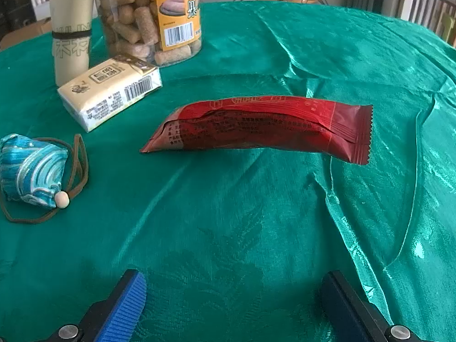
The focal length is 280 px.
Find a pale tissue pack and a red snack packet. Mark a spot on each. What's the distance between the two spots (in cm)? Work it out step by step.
Pale tissue pack: at (111, 90), depth ≈ 17.9 cm
Red snack packet: at (262, 125), depth ≈ 13.0 cm
Difference across the image ≈ 11.0 cm
Depth difference = 17.9 - 13.0 = 4.9 cm
Straight-line distance = √(difference across the image² + depth difference²) = √(11.0² + 4.9²) = 12.0 cm
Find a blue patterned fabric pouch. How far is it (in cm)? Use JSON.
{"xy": [29, 173], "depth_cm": 12.4}
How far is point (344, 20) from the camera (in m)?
0.36
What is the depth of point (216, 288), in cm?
11.4
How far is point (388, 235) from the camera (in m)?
0.13
